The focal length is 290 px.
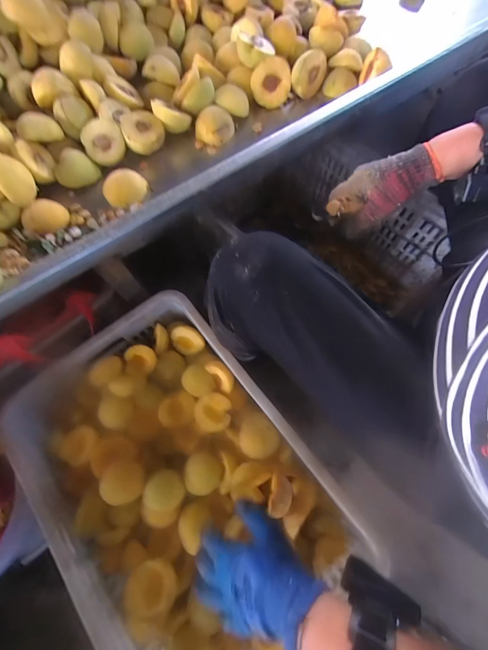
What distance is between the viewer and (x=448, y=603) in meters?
0.58

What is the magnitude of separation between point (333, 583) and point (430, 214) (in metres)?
0.68

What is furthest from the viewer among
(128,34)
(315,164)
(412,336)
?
(315,164)

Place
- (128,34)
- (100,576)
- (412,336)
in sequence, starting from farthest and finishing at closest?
(128,34) → (100,576) → (412,336)

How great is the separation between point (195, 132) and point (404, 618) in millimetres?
661

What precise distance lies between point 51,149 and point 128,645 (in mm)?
709

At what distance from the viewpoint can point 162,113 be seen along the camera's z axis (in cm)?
44.7

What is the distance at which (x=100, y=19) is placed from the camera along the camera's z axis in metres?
0.49

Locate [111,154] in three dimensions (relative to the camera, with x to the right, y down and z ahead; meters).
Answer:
(-0.200, -0.257, 0.442)

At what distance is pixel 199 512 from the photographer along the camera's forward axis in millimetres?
453

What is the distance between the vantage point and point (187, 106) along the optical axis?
1.501 feet

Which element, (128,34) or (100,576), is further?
(128,34)

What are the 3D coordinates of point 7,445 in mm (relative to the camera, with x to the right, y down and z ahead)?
(-367, 188, 455)

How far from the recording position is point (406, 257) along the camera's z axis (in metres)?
0.72

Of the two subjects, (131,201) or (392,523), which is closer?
(131,201)

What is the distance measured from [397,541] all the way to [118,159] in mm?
901

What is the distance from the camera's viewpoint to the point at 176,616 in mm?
414

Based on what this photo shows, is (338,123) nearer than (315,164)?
Yes

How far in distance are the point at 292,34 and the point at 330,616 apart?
82.0cm

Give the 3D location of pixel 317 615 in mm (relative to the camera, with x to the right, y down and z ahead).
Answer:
(65, 260, 262)

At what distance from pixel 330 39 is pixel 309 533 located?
834 mm

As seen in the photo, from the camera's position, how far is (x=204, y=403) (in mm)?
492

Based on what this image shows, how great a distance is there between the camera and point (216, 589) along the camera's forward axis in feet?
1.09
